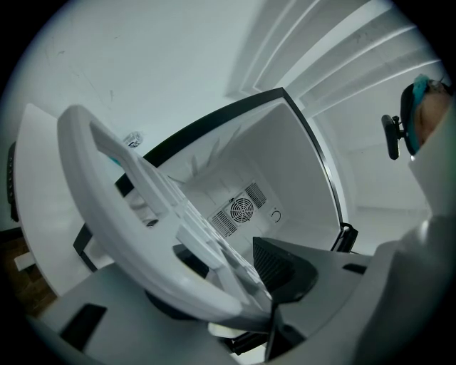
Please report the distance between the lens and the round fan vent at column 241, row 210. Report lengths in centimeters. About 34.6 centimeters
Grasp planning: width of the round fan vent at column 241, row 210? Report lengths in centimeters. About 8.2 centimeters
